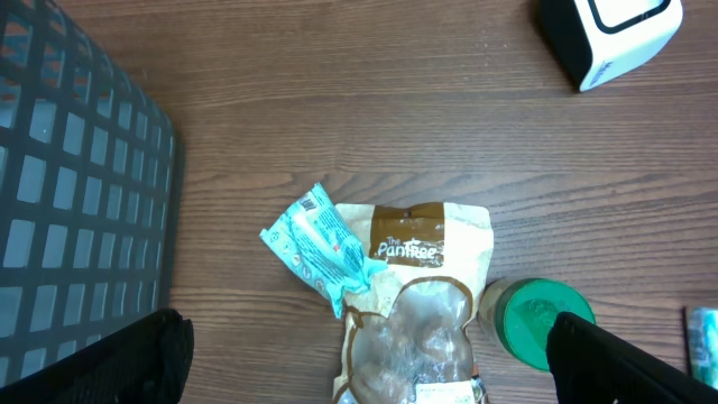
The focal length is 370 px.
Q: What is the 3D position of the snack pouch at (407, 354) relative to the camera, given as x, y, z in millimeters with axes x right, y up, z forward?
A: 41, -130, 313
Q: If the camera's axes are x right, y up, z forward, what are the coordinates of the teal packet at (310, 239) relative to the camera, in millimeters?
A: -46, -34, 335
